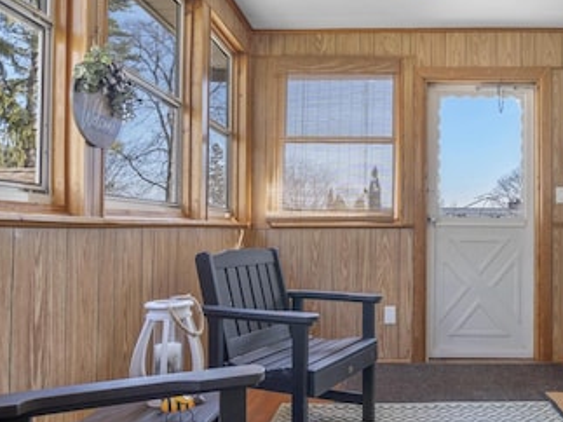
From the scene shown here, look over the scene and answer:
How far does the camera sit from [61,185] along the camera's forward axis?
190cm

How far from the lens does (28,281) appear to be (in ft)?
5.51

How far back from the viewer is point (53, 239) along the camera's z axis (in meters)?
1.78

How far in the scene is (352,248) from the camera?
3.70 metres

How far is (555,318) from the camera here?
11.0ft

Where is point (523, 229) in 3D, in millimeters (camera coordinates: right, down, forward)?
(1830, 139, 3520)

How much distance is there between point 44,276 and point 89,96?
593mm

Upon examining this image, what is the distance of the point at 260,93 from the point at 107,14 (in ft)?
6.30

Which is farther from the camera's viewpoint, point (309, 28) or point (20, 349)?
point (309, 28)

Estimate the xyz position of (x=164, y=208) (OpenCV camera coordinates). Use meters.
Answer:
(-0.56, -0.01, 2.76)

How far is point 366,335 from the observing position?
2.64 m

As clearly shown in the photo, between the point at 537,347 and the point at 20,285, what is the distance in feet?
10.6

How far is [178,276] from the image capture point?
2686 millimetres

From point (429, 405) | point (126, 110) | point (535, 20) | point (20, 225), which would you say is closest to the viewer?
point (20, 225)

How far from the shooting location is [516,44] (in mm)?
3471

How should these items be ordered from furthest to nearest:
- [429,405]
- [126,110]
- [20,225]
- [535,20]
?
[535,20] > [429,405] > [126,110] > [20,225]

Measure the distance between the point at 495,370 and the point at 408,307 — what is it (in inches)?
29.5

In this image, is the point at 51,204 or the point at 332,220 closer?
the point at 51,204

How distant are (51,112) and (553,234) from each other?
10.2 ft

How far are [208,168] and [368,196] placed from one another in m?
1.23

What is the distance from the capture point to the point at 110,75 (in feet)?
6.08

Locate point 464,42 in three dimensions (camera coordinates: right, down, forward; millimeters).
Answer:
(1368, -1259, 3567)

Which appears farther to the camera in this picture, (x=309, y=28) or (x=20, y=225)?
(x=309, y=28)
